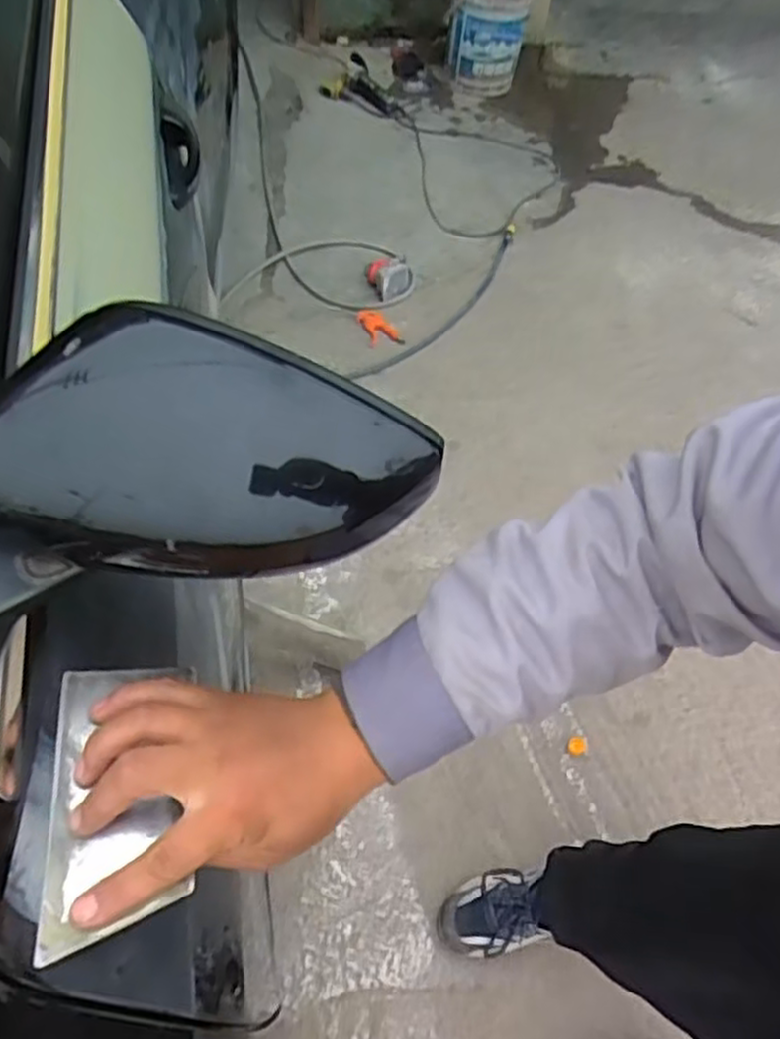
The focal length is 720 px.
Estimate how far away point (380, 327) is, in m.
1.855
